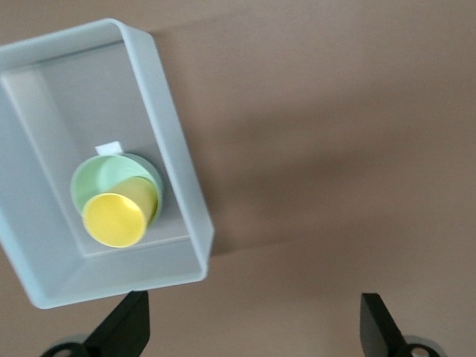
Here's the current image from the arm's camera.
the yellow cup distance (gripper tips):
34.3 centimetres
